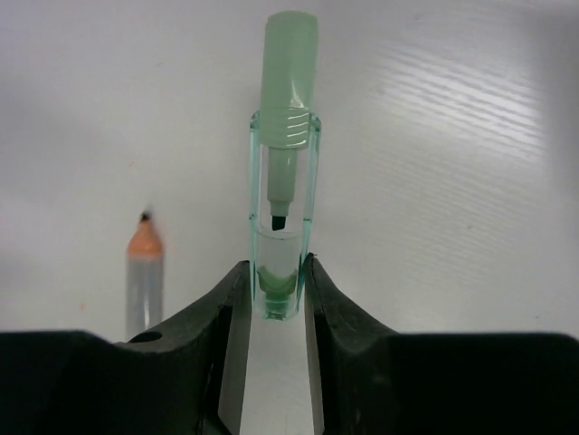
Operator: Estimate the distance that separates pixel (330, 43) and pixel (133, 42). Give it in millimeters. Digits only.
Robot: 126
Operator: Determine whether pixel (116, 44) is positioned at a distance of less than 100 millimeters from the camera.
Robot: Nope
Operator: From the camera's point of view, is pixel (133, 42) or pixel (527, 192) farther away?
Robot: pixel (133, 42)
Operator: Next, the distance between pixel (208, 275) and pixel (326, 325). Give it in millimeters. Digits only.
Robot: 171
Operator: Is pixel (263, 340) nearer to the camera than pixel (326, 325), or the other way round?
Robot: pixel (326, 325)
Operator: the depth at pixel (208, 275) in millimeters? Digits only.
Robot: 239
